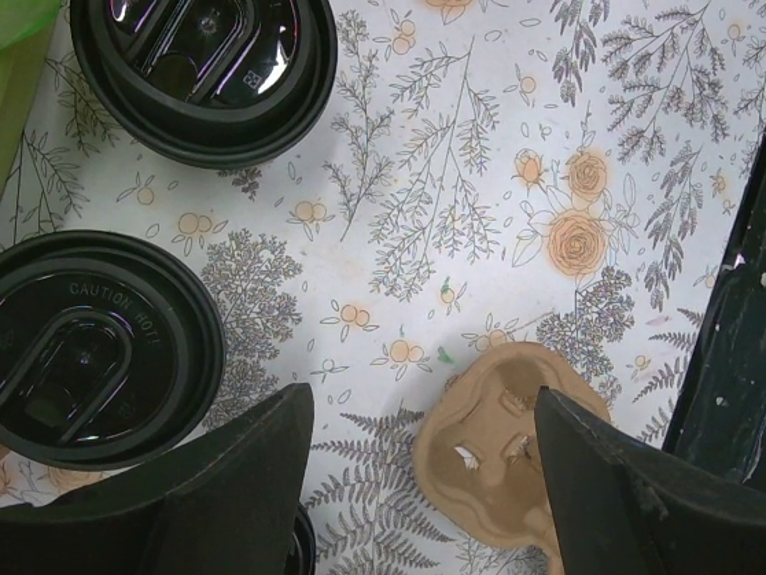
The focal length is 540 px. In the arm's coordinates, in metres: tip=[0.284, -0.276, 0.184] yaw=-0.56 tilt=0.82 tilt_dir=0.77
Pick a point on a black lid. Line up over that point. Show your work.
Black lid: pixel (111, 335)
Where the gripper would land: (355, 340)
Error right in the picture ≈ -0.096 m
Error up in the picture ≈ 0.014 m
Picture right, in the arm's axes = (cos(yaw), sin(yaw)) = (cos(-0.56), sin(-0.56)) = (0.847, -0.531)
Picture up, in the arm's axes = (-sin(yaw), cos(yaw)) = (0.531, 0.847)
Move = error right × picture right + error up × picture up = -0.096 × (0.847, -0.531) + 0.014 × (0.531, 0.847) = (-0.074, 0.063) m
New position = tip + move = (0.284, -0.276) + (-0.074, 0.063) = (0.210, -0.213) m
Length of the move = √((-0.074)² + 0.063²) = 0.097 m
Lined up already (within 0.02 m)? 0.097 ≥ 0.02, so no
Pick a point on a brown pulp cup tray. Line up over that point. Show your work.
Brown pulp cup tray: pixel (474, 452)
Where the gripper would land: (355, 340)
Error right in the picture ≈ 0.072 m
Error up in the picture ≈ -0.070 m
Picture right, in the arm's axes = (cos(yaw), sin(yaw)) = (cos(-0.56), sin(-0.56)) = (0.847, -0.531)
Picture up, in the arm's axes = (-sin(yaw), cos(yaw)) = (0.531, 0.847)
Move = error right × picture right + error up × picture up = 0.072 × (0.847, -0.531) + (-0.070) × (0.531, 0.847) = (0.024, -0.098) m
New position = tip + move = (0.284, -0.276) + (0.024, -0.098) = (0.308, -0.374) m
Length of the move = √(0.024² + (-0.098)²) = 0.101 m
Lined up already (within 0.02 m)? 0.101 ≥ 0.02, so no
